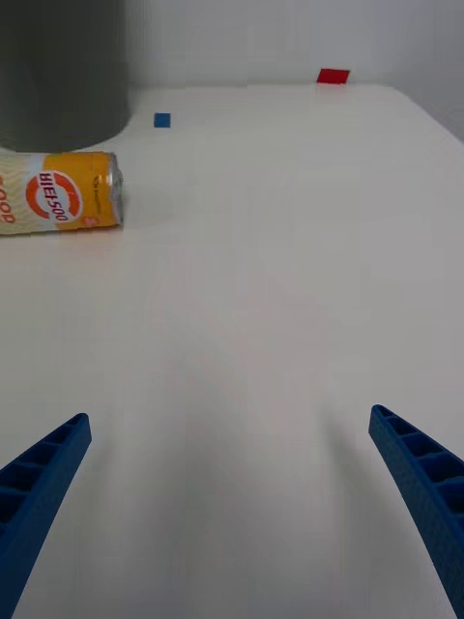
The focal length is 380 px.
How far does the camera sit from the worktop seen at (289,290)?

25.9 cm.

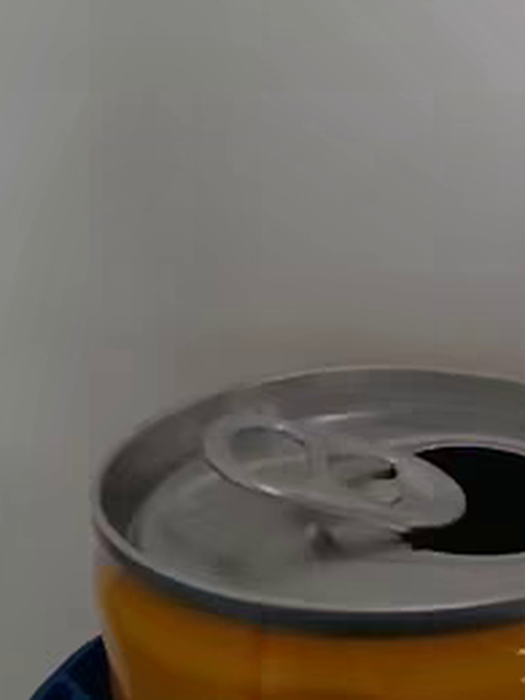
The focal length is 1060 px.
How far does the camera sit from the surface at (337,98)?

12.4 cm.

